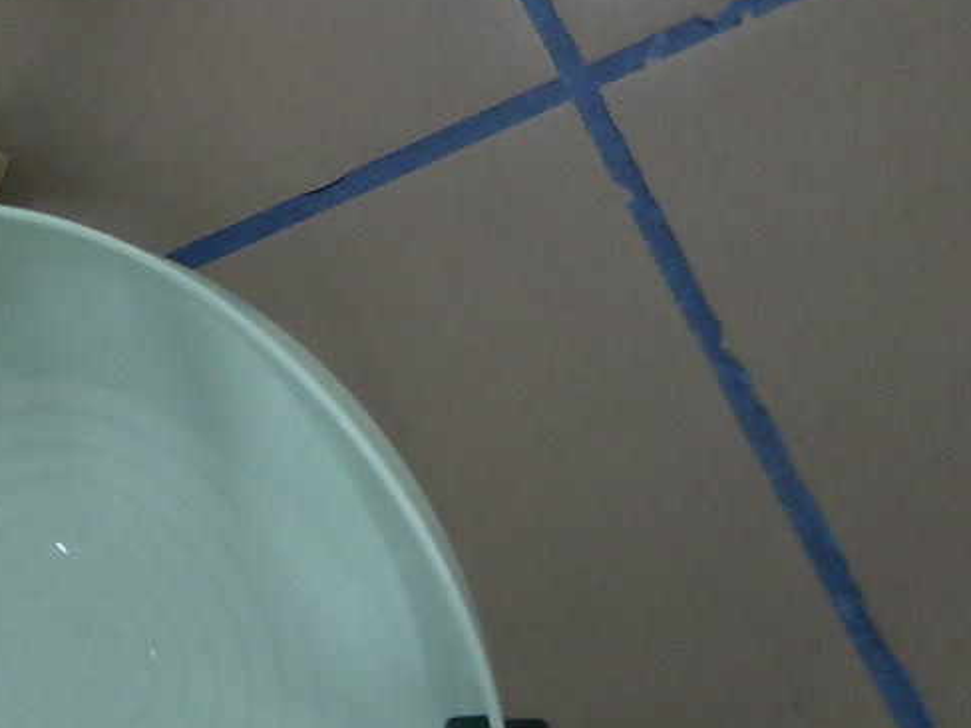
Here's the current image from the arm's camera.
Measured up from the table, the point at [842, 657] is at 0.000 meters.
